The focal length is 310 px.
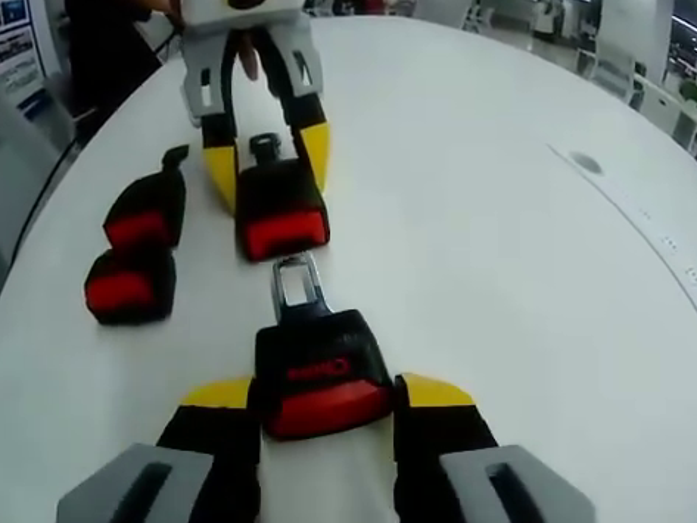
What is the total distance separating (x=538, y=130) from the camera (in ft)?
1.02

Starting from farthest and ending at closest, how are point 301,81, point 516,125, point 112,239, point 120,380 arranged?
1. point 516,125
2. point 301,81
3. point 112,239
4. point 120,380

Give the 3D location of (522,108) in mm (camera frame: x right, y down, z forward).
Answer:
(263, -217, 365)

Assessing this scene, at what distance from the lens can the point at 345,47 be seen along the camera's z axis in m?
0.61

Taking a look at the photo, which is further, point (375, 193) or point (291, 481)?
point (375, 193)

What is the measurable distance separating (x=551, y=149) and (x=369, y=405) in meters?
0.34

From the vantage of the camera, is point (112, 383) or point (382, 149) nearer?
point (112, 383)

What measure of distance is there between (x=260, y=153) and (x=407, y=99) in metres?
0.22

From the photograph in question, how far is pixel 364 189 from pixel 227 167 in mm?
98

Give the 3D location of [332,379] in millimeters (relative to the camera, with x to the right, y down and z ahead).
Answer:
(-5, 41, 102)

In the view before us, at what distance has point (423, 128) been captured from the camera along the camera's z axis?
293mm

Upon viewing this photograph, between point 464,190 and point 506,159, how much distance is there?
0.268 ft

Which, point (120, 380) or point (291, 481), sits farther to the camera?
point (120, 380)

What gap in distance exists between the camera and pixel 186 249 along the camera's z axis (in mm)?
181

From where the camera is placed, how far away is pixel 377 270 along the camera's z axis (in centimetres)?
17.1

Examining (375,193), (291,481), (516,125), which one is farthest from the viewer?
(516,125)

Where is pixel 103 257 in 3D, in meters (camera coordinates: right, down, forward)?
(-0.142, 0.000, 0.140)

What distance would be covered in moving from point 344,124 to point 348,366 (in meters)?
0.26

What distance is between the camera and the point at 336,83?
40.1 cm

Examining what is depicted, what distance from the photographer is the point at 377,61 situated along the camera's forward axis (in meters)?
0.51

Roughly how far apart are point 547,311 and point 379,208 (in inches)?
4.98

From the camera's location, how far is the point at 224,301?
0.512 feet

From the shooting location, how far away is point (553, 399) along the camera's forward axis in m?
0.12
